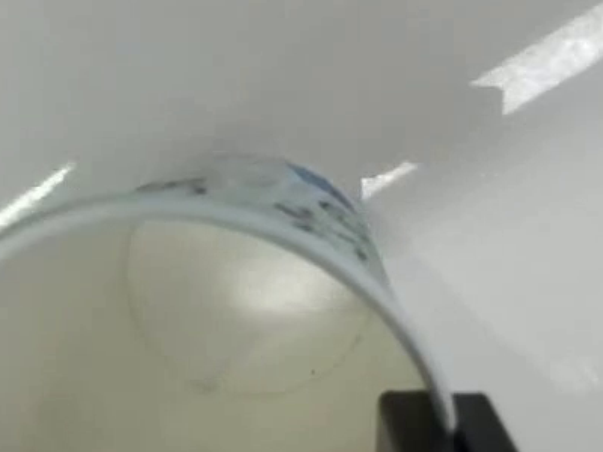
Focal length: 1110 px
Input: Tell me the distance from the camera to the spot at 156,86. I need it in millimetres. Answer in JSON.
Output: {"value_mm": 287}
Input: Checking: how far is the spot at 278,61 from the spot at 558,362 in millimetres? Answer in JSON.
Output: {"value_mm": 112}
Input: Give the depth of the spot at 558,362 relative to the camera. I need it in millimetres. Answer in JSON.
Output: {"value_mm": 305}
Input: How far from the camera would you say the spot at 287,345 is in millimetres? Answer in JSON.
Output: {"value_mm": 281}
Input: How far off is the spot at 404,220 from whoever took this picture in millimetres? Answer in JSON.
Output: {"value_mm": 295}
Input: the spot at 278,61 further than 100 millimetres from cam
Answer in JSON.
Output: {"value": true}
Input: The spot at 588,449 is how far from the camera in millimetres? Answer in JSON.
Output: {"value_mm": 313}
